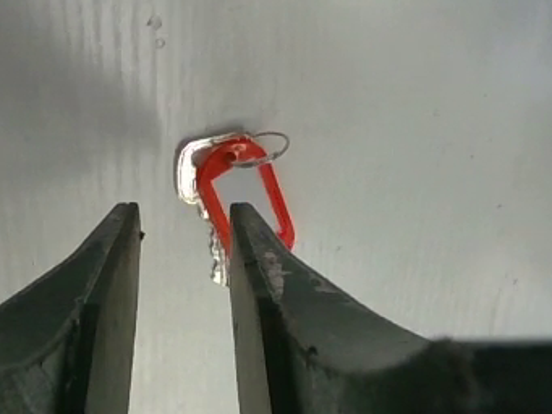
Is the spot at pixel (122,261) located more distant from the camera compared to the spot at pixel (196,371)? -> no
How far is the spot at pixel (186,299) from me, looking through this camera (centimeters)? -> 19.6 cm
Depth check: is the spot at pixel (418,411) in front of the spot at pixel (211,120) from the camera's point of view? -> yes
What's the camera depth reading for the spot at pixel (20,408) (centimeters)? -> 4.9 cm
How far away does the spot at pixel (263,62) sit from the point where this was shot (centimeters)? -> 17.1 cm
How far from the spot at pixel (122,261) is the spot at pixel (418,411) (centimeters)? -> 7.9 cm
